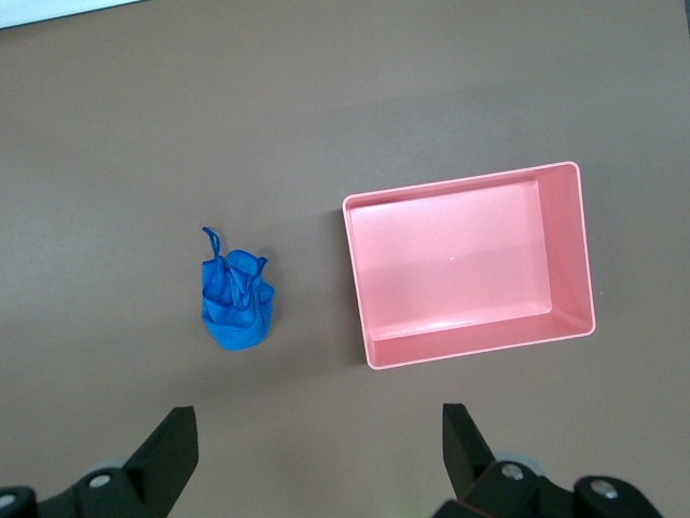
please estimate depth for the spot at pixel [298, 406] 0.679 m
How far does the spot at pixel [307, 340] lie from the point of view of this shot? 0.668 m
Could you estimate how far the spot at pixel [29, 365] is from the camera? 0.668 m
